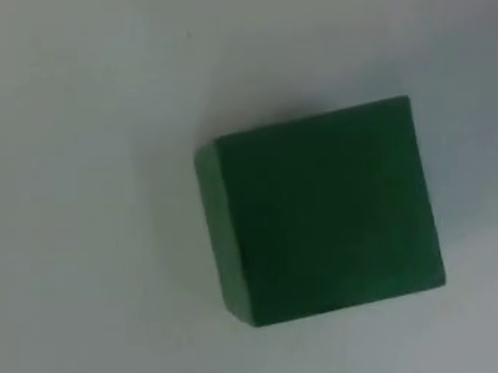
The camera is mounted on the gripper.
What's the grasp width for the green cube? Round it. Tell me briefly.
Something like 6 centimeters.
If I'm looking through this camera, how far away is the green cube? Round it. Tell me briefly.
About 23 centimeters from the camera.
